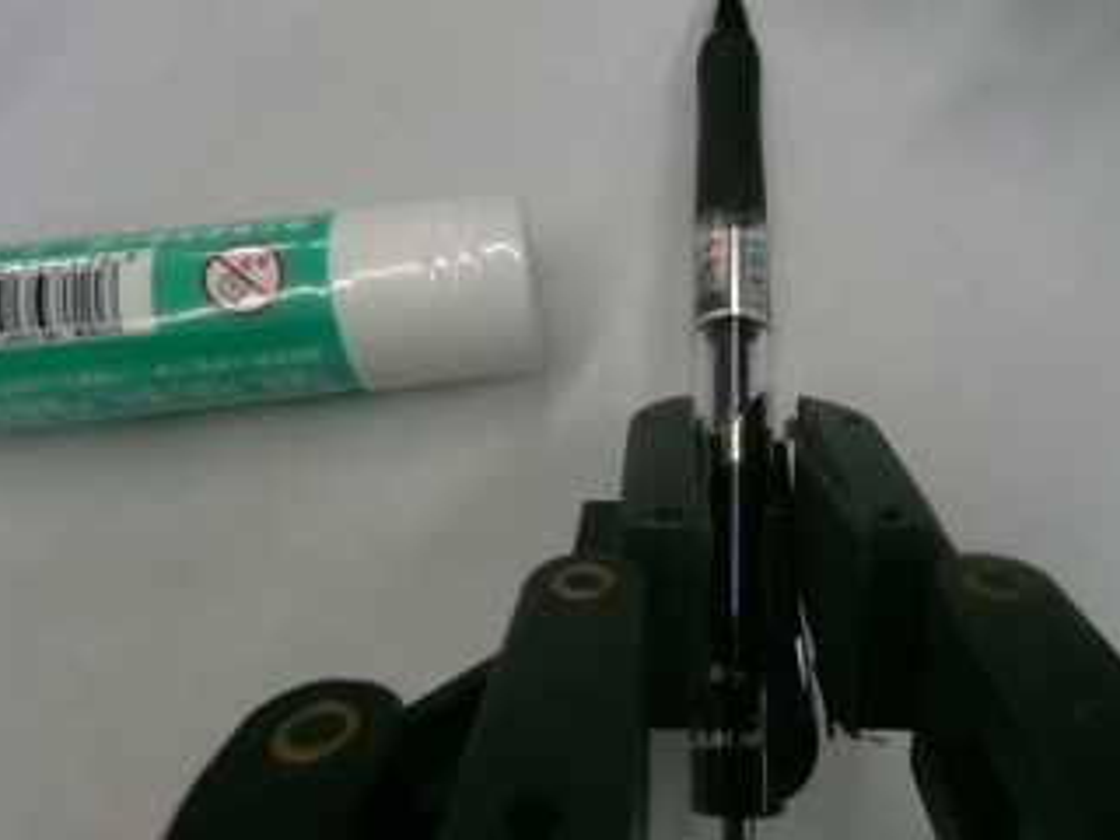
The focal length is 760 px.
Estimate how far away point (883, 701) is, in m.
0.073
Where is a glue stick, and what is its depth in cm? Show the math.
Location: (201, 316)
Endpoints: (218, 227), (236, 401)
Size in pixels = √((236 - 218)² + (401 - 227)²) = 175 px
Real size ≈ 2.3 cm
Depth = focal length × real size / size in pixels = 760 × 2.3 / 175 = 10.0 cm
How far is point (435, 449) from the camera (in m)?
0.116
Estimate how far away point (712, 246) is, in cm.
10.2
